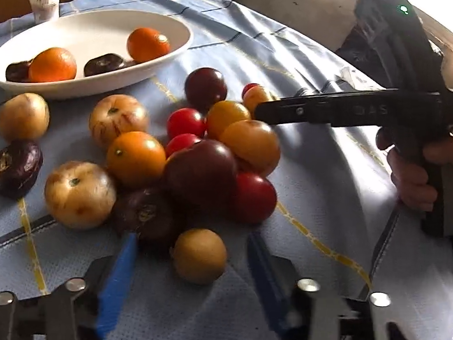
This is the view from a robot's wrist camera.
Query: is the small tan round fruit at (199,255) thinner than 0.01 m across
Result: no
